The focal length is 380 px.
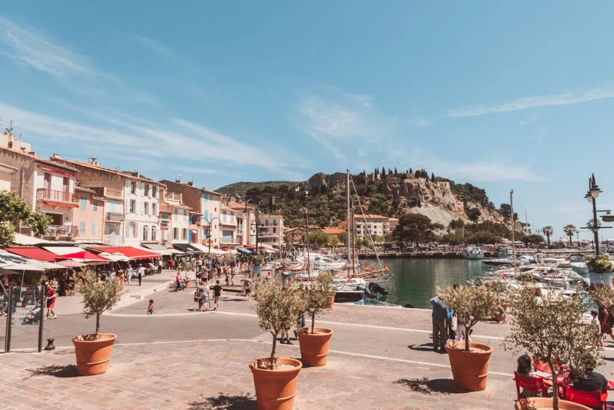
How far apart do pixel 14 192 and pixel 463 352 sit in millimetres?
22273

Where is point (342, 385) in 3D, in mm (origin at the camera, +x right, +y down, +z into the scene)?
(723, 3727, 7840)

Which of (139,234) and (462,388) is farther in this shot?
(139,234)

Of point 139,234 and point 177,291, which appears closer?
point 177,291

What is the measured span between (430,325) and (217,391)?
32.7 feet

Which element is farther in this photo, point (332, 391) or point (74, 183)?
point (74, 183)

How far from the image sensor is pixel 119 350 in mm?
10555

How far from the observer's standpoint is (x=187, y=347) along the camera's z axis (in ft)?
36.6

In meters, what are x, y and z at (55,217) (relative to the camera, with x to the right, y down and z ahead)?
(-19.39, 0.99, 29.31)

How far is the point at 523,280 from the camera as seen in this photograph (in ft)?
23.2

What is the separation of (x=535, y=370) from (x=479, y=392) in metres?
1.12

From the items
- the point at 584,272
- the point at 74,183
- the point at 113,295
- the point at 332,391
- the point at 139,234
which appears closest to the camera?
the point at 332,391

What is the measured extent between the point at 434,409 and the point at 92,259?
69.0 ft

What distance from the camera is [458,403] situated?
6.92 metres

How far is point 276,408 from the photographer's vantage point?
618cm

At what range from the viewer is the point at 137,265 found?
123ft

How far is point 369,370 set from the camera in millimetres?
9039

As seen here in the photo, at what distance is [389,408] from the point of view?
260 inches

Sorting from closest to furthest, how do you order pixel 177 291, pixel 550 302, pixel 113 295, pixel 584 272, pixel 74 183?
1. pixel 550 302
2. pixel 113 295
3. pixel 177 291
4. pixel 74 183
5. pixel 584 272

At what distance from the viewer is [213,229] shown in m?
59.5

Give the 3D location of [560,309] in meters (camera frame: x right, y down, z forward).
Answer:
(3.36, 1.39, 5.05)

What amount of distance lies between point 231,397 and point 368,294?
25995 millimetres

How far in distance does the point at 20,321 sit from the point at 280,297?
9703 mm
